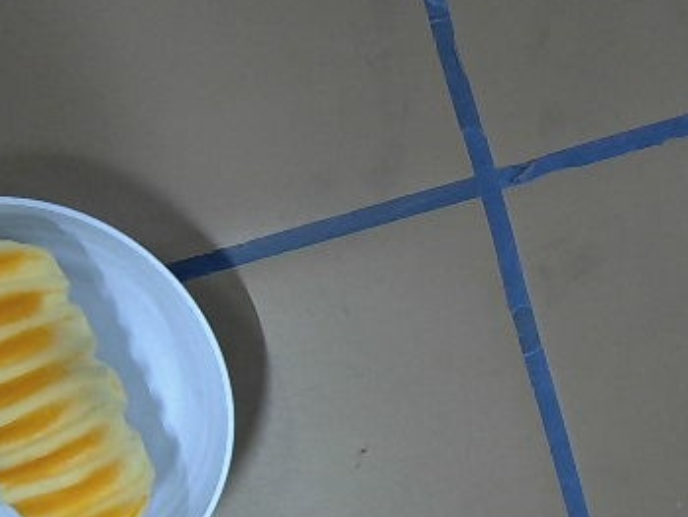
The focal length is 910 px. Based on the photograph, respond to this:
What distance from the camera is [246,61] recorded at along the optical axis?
428 mm

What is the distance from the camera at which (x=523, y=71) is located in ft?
1.359

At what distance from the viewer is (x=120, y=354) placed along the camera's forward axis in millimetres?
458

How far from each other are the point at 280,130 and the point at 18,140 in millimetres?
121

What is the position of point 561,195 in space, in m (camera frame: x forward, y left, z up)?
(0.420, -0.101, 0.030)

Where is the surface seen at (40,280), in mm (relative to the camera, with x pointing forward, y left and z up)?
(425, 133, -10)

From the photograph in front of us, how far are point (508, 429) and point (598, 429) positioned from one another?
4.4 cm

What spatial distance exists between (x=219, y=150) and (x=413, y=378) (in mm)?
141

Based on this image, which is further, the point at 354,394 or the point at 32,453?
the point at 354,394

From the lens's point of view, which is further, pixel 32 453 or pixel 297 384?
pixel 297 384

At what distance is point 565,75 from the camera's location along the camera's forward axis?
41.2 centimetres

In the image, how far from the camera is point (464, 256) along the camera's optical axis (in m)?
0.430

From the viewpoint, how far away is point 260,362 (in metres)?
0.450

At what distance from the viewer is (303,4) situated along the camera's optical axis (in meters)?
0.421

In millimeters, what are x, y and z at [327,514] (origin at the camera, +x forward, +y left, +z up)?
(458, 8, -127)

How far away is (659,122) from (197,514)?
28.6 cm

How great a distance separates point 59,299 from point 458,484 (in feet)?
0.677

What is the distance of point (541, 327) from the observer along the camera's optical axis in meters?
0.431

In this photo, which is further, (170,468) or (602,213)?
(170,468)

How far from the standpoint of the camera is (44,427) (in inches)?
16.48

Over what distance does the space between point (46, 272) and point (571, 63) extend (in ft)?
0.838
